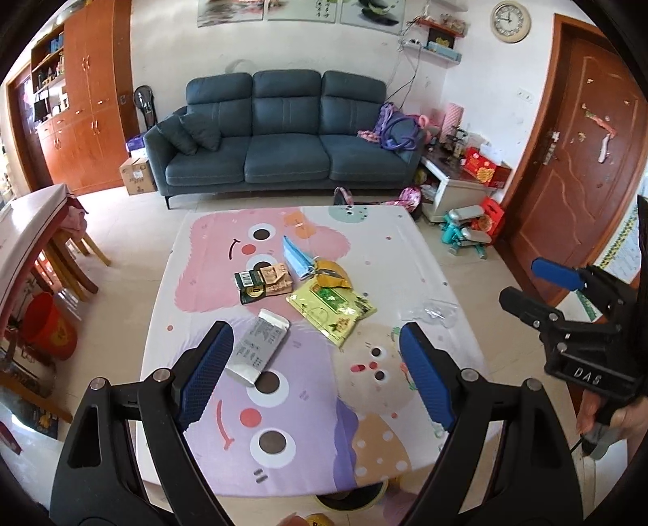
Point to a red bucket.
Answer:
(51, 323)

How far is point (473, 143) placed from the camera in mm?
1745

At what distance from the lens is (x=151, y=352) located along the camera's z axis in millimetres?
362

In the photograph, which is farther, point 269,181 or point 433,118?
point 433,118

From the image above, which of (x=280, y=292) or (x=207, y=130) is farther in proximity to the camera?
(x=207, y=130)

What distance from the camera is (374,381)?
0.376 metres

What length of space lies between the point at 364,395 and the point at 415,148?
176.9 cm

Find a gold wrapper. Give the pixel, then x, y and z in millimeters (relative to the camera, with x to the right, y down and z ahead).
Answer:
(332,273), at (29, 36, 478)

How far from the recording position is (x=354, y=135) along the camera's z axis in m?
2.000

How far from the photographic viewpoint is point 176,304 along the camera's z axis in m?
0.443

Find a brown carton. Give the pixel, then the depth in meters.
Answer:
(278,277), 0.469 meters

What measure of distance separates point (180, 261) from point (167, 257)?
3.410ft

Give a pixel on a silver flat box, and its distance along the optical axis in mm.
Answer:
[259, 348], 385 mm

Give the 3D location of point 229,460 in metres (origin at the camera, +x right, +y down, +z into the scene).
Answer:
(-0.131, 0.307, 0.259)

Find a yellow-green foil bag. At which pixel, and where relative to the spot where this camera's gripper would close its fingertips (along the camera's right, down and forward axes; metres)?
[330,305], offset (0.024, 0.059, 0.320)

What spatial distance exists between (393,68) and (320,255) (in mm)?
2387

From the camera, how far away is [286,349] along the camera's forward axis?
1.339 ft

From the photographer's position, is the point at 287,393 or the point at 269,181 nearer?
the point at 287,393

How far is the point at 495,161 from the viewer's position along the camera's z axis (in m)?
1.549

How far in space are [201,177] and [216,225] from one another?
1120 mm

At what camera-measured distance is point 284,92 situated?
176.3cm

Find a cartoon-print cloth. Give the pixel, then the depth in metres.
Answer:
(284, 425), 0.314 metres

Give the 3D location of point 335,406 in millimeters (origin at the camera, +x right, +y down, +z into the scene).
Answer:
(28, 241, 343)
